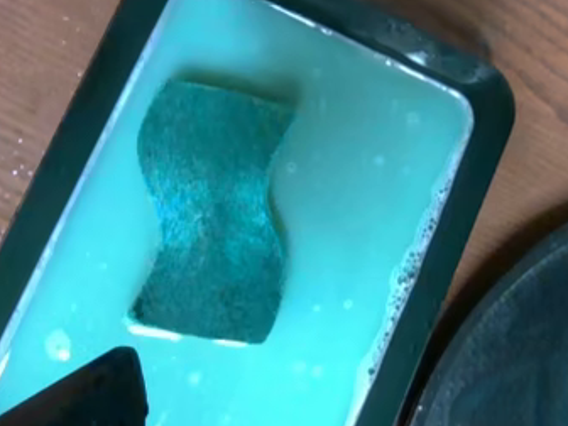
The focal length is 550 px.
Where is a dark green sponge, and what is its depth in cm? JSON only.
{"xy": [212, 132], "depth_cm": 25.5}
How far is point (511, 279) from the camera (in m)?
0.30
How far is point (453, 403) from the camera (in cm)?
29.3
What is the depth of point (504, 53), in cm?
31.4
